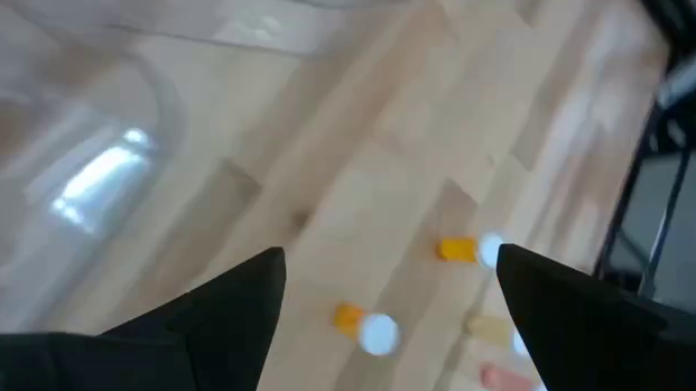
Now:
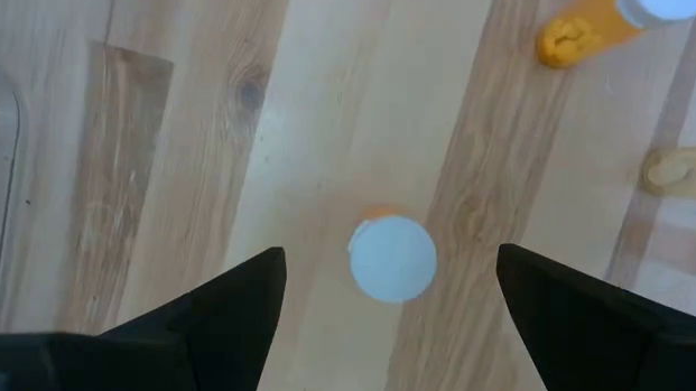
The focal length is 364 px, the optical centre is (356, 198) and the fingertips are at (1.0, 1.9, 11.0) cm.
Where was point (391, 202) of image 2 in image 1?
[353, 303]
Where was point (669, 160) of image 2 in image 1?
[476, 319]
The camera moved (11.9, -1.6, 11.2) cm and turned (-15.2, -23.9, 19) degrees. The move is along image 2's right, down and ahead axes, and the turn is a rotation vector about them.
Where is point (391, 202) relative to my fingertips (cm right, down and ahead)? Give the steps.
Match in image 1: (353, 303)
Lens distortion: small
Corrected for the turn = (353, 303) rotated by (15.2, 23.9, -19) degrees = (530, 178)
Disparity in x = 530 − 391 = 139 px
Pixels from centre = 530 − 356 = 174 px
Depth = (focal length × move right − pixels from centre × move ahead) ÷ disparity = (364 × 11.9 − 174 × 11.2) ÷ 139 = (4331.6 − 1948.8) ÷ 139 = 2382.8 ÷ 139 = 17.1 cm
Right of the camera = (x − centre x) × depth ÷ focal length = (391 − 356) × 17.1 ÷ 364 = 1.6 cm
Down from the camera = (y − centre y) × depth ÷ focal length = (202 − 198) × 17.1 ÷ 364 = 0.2 cm
Offset = (right, down, depth) − fingertips = (1.6, 0.2, 17.1) − (1.0, 1.9, 11.0) = (0.6, -1.7, 6.1) cm
If I closed now, would that point be between the fingertips? no
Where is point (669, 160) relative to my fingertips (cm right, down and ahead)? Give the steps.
Match in image 1: (476, 319)
Lens distortion: small
Corrected for the turn = (476, 319) rotated by (15.2, 23.9, -19) degrees = (701, 153)
Disparity in x = 701 − 669 = 32 px
Pixels from centre = 701 − 356 = 345 px
Depth = (focal length × move right − pixels from centre × move ahead) ÷ disparity = (364 × 11.9 − 345 × 11.2) ÷ 32 = (4331.6 − 3864) ÷ 32 = 467.6 ÷ 32 = 14.6 cm
Right of the camera ≈ 12.7 cm
Down from the camera ≈ -1.5 cm
Offset = (right, down, depth) − fingertips = (12.7, -1.5, 14.6) − (1.0, 1.9, 11.0) = (11.7, -3.4, 3.6) cm
If I closed now, would that point be between the fingertips? no
